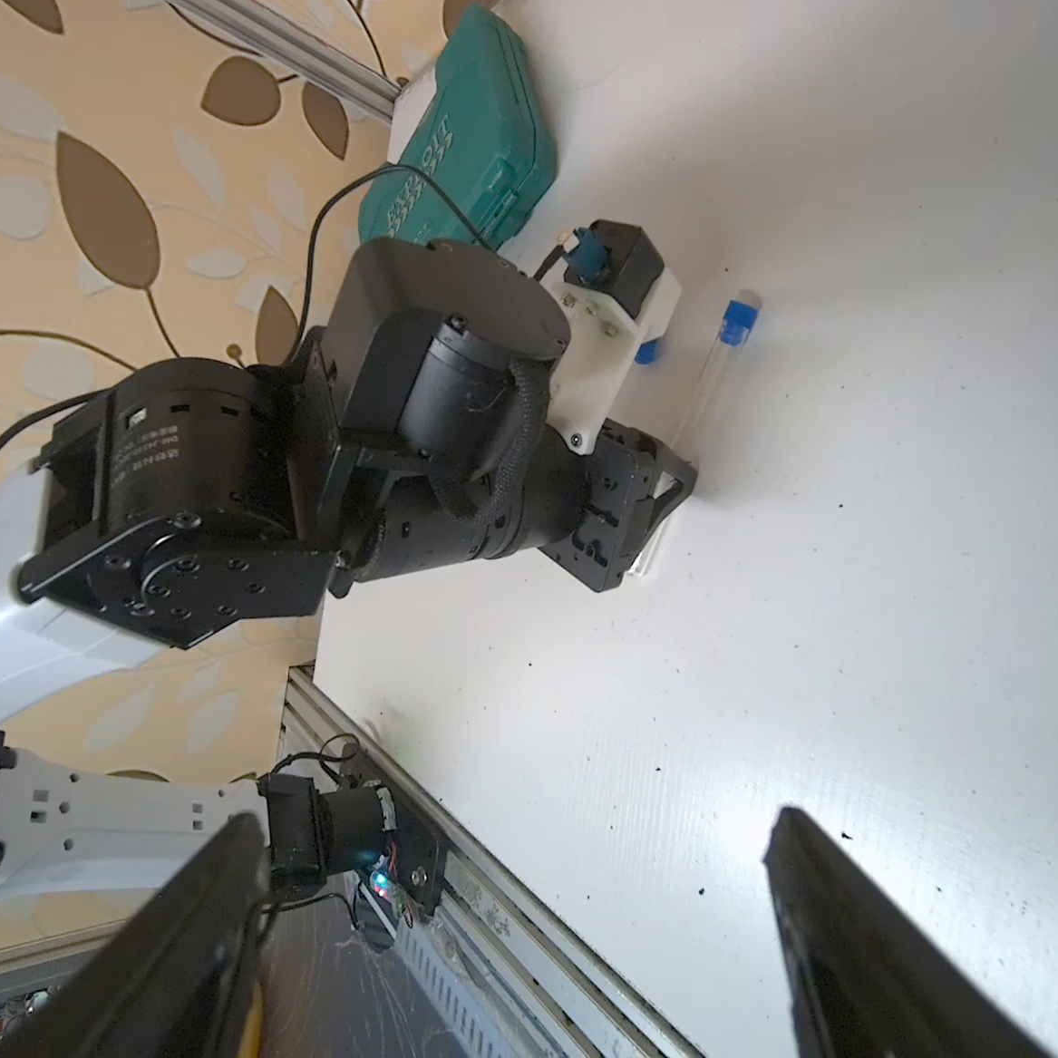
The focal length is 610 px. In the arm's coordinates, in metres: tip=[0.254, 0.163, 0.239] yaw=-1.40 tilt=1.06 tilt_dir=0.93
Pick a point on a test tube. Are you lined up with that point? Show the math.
Test tube: at (745, 307)
Going straight down, the gripper lands at: (975, 732)
Gap right in the image ≈ -0.075 m
Gap up in the image ≈ 0.199 m
Image right, in the arm's axes = (cos(yaw), sin(yaw)) = (cos(-1.40), sin(-1.40)) = (0.170, -0.985)
Image up, in the arm's axes = (-sin(yaw), cos(yaw)) = (0.985, 0.170)
Move = gap right · image right + gap up · image up = -0.075 · (0.170, -0.985) + 0.199 · (0.985, 0.170) = (0.183, 0.108) m
New position = tip + move = (0.254, 0.163) + (0.183, 0.108) = (0.437, 0.271) m
Distance to move = √(0.183² + 0.108²) = 0.212 m
Lined up (within 0.02 m)? 0.212 ≥ 0.02, so no
